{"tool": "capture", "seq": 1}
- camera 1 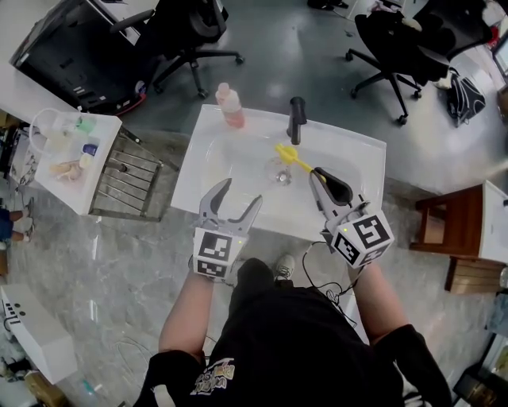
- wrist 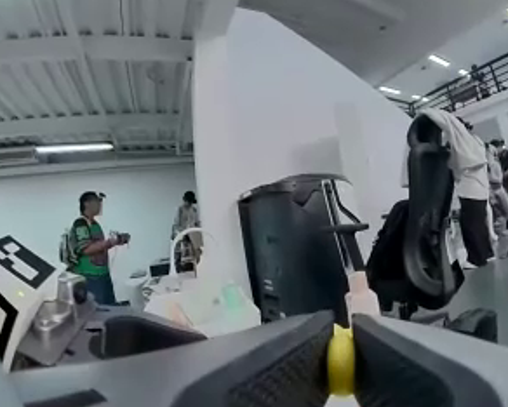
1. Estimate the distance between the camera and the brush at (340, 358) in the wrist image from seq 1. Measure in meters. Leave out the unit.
0.10
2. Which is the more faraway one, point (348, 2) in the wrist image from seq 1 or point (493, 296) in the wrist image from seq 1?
point (348, 2) in the wrist image from seq 1
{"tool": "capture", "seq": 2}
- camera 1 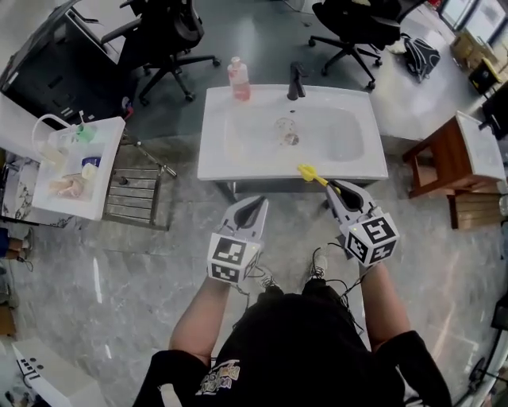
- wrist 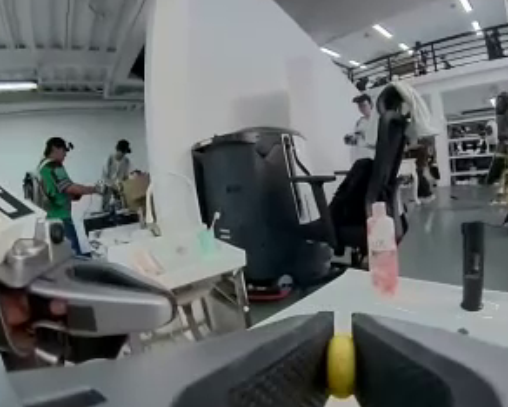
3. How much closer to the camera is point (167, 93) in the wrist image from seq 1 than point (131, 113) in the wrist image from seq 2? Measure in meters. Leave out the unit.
1.15
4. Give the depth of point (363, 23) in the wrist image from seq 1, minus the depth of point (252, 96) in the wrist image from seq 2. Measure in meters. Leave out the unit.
2.17
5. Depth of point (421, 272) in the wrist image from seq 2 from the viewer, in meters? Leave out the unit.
1.54
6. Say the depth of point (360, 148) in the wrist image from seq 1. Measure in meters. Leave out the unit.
2.25
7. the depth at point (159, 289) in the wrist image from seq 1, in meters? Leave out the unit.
1.79
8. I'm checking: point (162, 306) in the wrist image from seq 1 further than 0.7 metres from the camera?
yes
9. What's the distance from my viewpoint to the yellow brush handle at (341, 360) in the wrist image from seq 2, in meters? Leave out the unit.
0.09
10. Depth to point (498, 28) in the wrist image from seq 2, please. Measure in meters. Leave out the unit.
3.12
